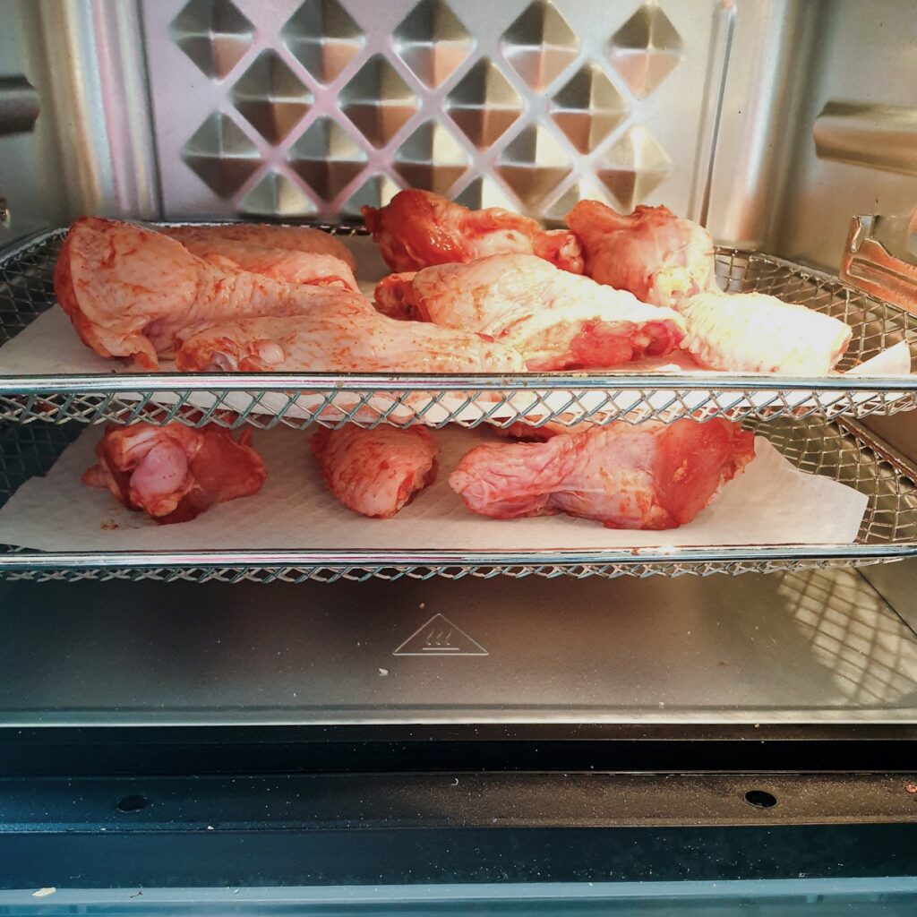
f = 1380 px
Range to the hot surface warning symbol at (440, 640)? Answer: 44.8 cm
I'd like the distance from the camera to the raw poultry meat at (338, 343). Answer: 44.7 cm
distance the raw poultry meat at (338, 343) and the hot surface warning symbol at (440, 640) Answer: 10.2 cm
